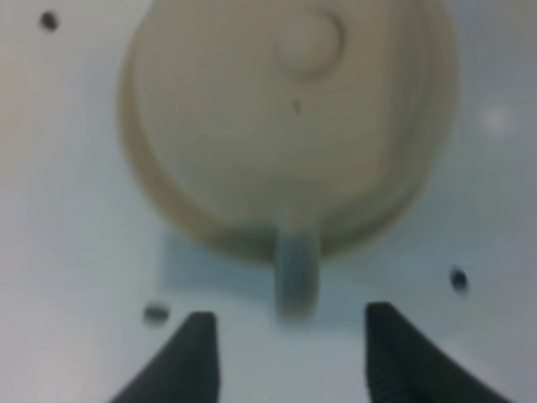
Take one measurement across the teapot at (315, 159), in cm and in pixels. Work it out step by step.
Real size: about 11.6 cm
Edge pixels: (130, 159), (432, 159)
Apparent size = 432 - 130 = 302 px
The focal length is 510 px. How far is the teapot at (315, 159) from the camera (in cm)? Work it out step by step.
Depth = focal length * real size / apparent size = 510 * 11.6 / 302 = 19.6 cm
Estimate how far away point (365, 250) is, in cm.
19.9
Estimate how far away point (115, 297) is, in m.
0.192
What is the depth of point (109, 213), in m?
0.191
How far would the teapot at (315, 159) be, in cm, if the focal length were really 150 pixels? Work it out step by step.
Depth = focal length * real size / apparent size = 150 * 11.6 / 302 = 5.8 cm
